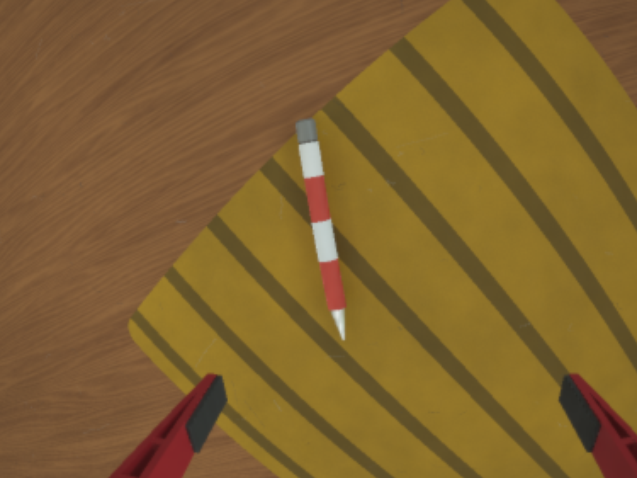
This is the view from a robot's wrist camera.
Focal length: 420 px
* **farther one between the point at (447, 84) and the point at (277, 405):** the point at (277, 405)
* **viewer distance to the point at (454, 451):** 23cm
* **direct distance the pen at pixel (321, 220)–the point at (413, 441):** 14cm
* **the pen at pixel (321, 220) depth (from camera):** 20cm
* **the point at (214, 84) camera depth:** 21cm
* **the point at (442, 53) vs the point at (386, 286) closest:** the point at (442, 53)
* **lens-to-point at (413, 441) distance:** 23cm
